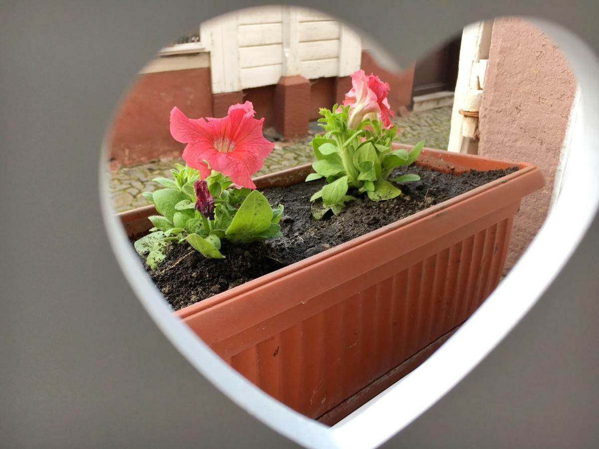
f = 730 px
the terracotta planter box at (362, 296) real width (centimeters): 23
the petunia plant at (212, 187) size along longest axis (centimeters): 18
